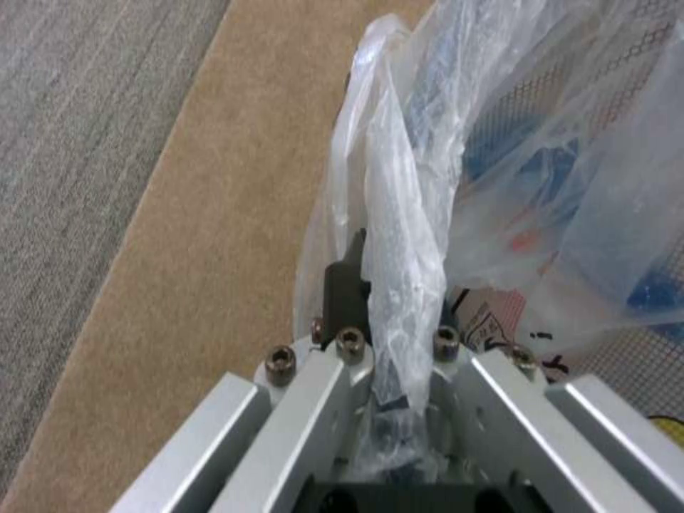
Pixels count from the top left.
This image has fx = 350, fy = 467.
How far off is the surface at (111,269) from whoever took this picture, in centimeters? About 44.4 centimeters from the camera.
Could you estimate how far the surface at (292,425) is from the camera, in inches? That's 2.9 inches.
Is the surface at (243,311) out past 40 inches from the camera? No
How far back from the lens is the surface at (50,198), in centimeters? 47.3 centimeters from the camera.
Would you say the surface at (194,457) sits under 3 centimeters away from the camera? No
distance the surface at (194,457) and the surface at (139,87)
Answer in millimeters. About 630 millimeters apart.
